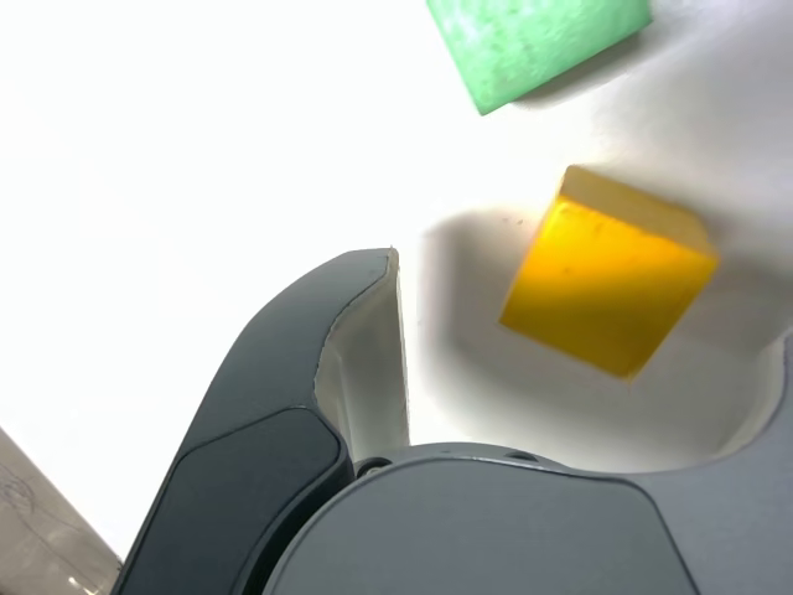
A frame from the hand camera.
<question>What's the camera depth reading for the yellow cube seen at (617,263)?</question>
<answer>Judging by eye, the yellow cube seen at (617,263) is 11.9 centimetres from the camera.</answer>
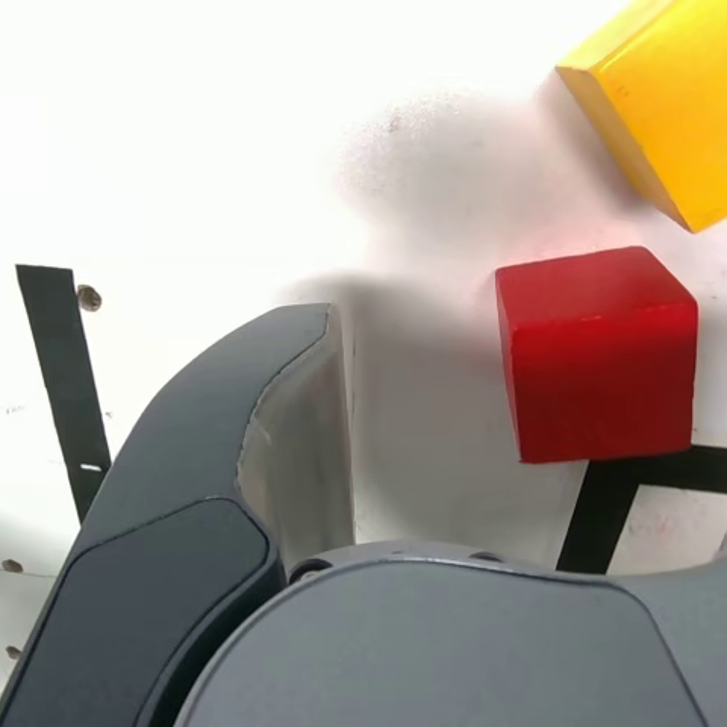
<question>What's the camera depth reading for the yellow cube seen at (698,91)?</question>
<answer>Judging by eye, the yellow cube seen at (698,91) is 10.8 centimetres from the camera.</answer>
